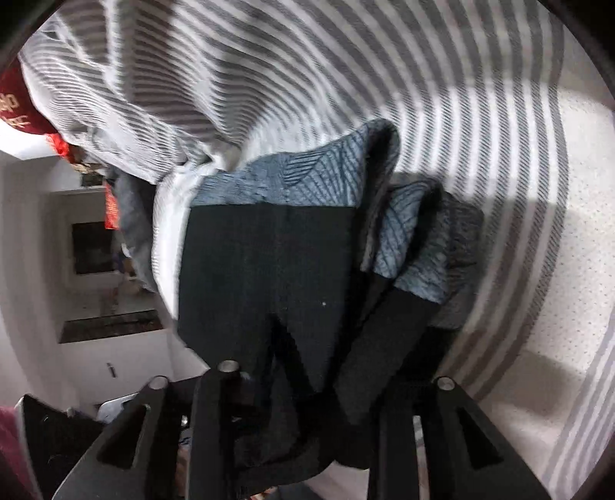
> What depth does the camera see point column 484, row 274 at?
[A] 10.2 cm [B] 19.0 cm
A
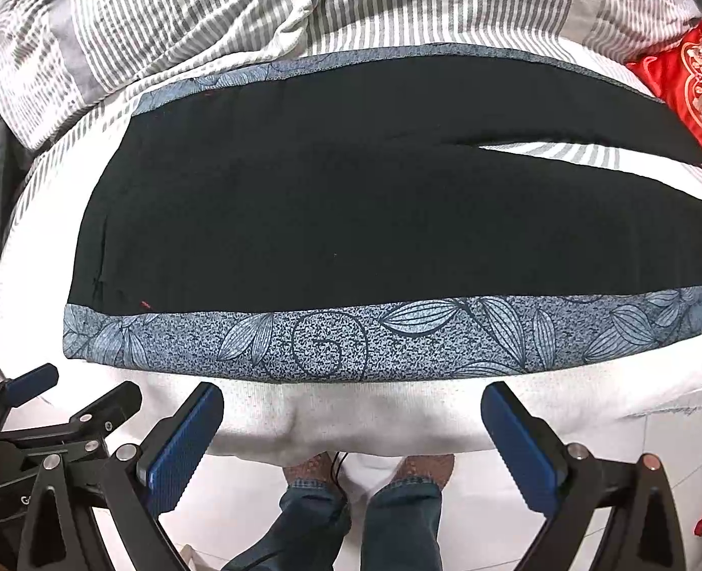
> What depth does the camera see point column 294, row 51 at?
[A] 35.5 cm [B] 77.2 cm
A
